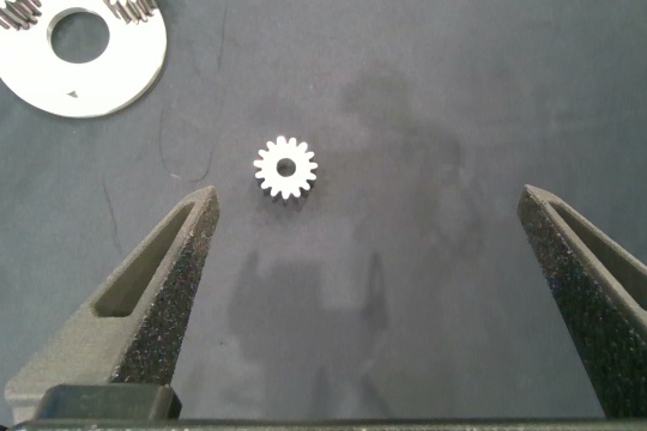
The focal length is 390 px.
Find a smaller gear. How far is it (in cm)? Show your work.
Position in the image: (285, 167)
Edges: (267, 143), (303, 190)
Size in the image = √((303 - 267)² + (190 - 143)²) = 59 px
Actual size ≈ 4.7 cm
Distance from the camera = focal length × actual size / size in the image = 390 × 4.7 / 59 = 31.1 cm
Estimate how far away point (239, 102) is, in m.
0.34
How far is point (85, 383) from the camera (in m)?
0.07
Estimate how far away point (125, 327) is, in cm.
7.4
